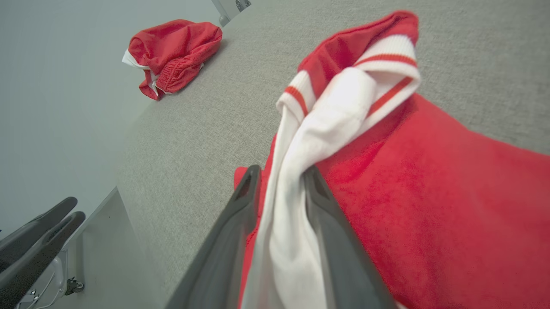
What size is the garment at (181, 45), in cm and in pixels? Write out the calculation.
Actual span ≈ 12.8 cm
Endpoints: (144, 70), (214, 25)
Apparent span = √((214 − 144)² + (70 − 25)²) = 83 px
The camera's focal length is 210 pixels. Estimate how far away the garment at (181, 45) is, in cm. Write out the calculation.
Distance = focal length × actual span ÷ apparent span = 210 × 12.8 ÷ 83 = 32.4 cm
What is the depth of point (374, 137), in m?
0.122
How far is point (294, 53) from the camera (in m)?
0.223
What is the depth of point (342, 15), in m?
0.218
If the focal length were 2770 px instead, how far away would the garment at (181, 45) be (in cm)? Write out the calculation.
Distance = focal length × actual span ÷ apparent span = 2770 × 12.8 ÷ 83 = 427.2 cm
